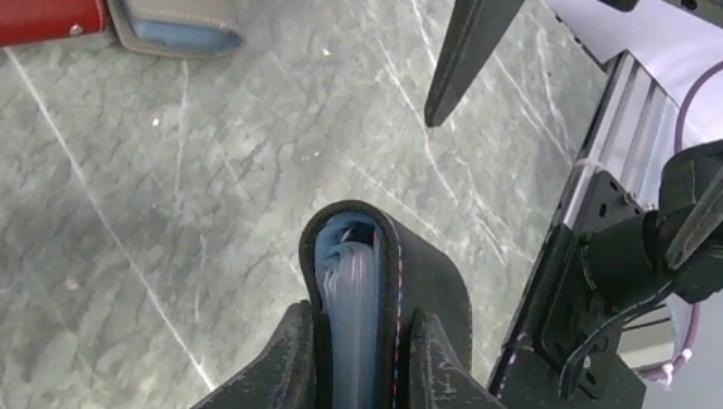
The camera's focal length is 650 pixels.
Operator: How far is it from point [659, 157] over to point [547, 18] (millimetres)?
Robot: 176
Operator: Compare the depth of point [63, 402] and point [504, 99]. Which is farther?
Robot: point [504, 99]
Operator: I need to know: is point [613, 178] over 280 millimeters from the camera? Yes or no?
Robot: yes
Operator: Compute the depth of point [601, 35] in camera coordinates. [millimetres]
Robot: 657
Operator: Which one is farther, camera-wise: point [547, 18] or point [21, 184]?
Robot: point [547, 18]
